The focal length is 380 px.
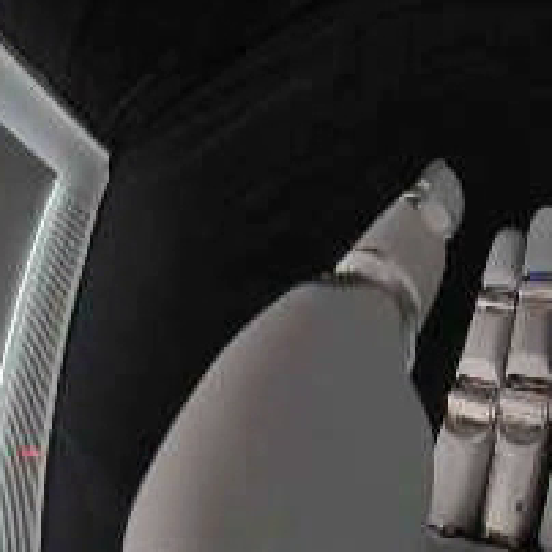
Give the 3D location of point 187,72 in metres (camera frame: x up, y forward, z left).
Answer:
(0.593, 1.350, 0.355)

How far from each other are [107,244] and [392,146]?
3.584 feet

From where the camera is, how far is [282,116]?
3.348ft

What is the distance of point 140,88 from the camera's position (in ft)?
4.56

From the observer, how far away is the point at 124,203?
1.42 m

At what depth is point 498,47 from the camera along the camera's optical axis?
0.70 metres

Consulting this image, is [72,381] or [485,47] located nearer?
[485,47]

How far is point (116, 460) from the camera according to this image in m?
1.01

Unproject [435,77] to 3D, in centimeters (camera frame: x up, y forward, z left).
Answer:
(37.9, 77.0, -34.5)

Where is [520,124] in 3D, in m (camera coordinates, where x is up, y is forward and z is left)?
(0.259, 0.611, -0.465)

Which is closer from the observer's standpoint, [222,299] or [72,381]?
[222,299]

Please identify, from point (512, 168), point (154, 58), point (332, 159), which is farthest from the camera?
point (154, 58)

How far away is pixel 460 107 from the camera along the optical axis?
2.313 feet

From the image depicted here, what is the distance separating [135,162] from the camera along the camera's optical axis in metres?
1.48

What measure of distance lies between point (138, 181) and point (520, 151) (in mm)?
1271

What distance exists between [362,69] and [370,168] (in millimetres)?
273

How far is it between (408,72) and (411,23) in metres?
0.16

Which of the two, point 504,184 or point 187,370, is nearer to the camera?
point 504,184

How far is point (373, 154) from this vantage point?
79.6cm

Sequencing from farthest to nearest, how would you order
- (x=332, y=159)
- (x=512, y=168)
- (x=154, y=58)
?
1. (x=154, y=58)
2. (x=332, y=159)
3. (x=512, y=168)

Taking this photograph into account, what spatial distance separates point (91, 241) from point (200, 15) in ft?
2.66

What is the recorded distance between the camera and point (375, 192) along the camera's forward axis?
75.7cm

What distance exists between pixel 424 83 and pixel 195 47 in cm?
85.0
